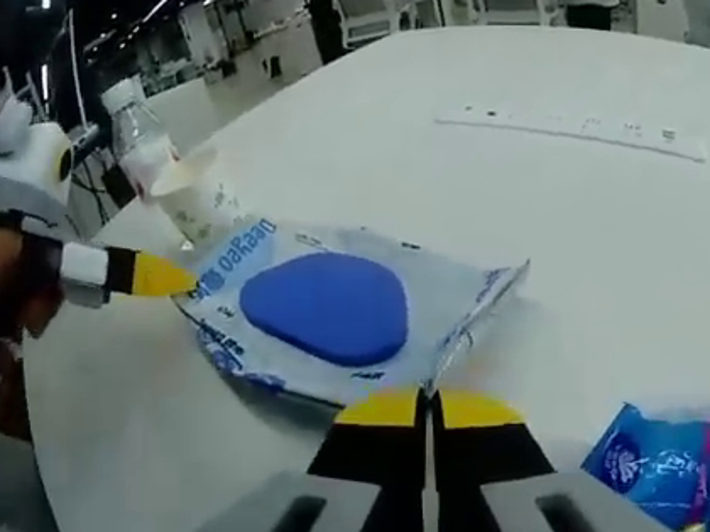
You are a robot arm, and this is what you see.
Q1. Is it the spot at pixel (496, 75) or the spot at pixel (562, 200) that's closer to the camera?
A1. the spot at pixel (562, 200)

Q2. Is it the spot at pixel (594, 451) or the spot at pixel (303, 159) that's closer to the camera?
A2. the spot at pixel (594, 451)

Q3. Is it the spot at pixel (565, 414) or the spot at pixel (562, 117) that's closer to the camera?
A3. the spot at pixel (565, 414)

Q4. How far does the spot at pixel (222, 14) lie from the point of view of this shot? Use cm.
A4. 484.5 centimetres

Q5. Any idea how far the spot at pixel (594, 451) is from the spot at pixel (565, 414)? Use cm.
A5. 4.7 centimetres

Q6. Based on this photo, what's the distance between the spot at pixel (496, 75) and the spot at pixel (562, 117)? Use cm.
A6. 18.1 centimetres

